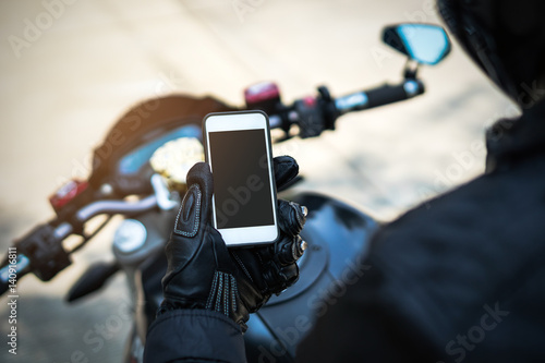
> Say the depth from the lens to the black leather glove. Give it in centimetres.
That's 73.6cm.
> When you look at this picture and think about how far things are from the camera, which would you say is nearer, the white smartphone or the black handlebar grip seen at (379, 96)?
That would be the white smartphone.
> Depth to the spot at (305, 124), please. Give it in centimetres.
About 100.9cm.
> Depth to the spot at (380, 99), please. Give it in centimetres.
103.3cm or so.
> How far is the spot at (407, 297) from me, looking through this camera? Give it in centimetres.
That's 56.9cm.
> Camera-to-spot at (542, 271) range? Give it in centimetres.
Roughly 55.3cm.
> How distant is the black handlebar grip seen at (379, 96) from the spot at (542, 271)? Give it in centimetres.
roughly 51.7cm
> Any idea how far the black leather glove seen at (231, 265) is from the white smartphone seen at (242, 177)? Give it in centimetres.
roughly 9.2cm
